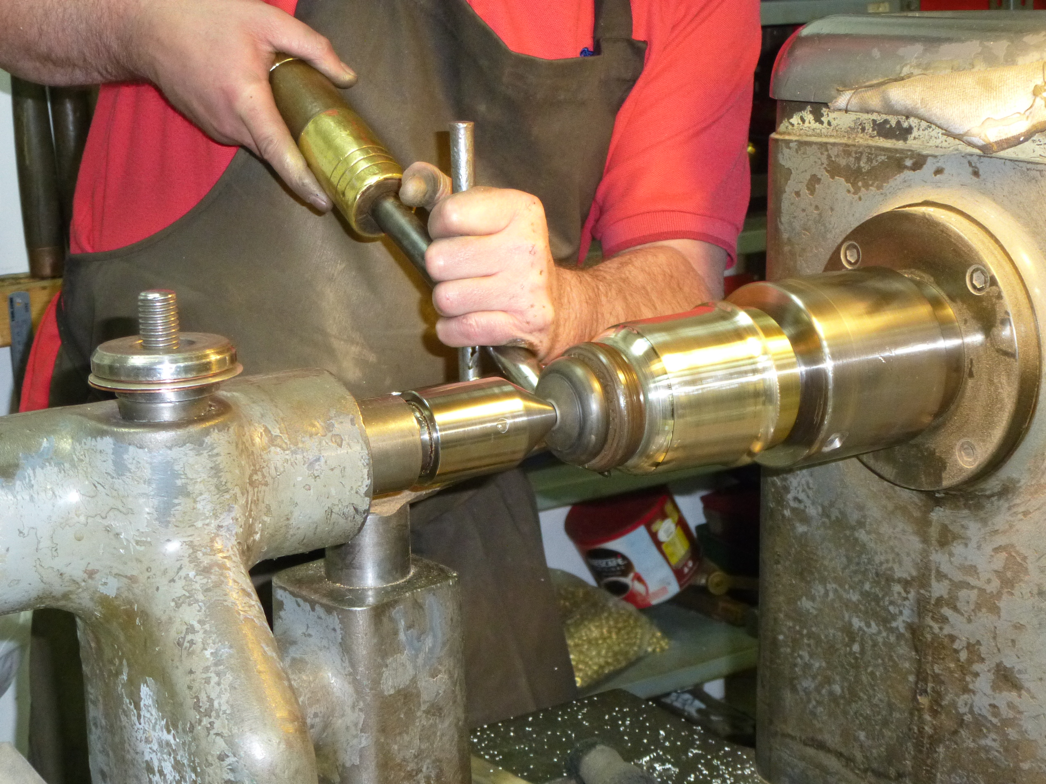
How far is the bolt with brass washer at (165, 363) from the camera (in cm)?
76.0
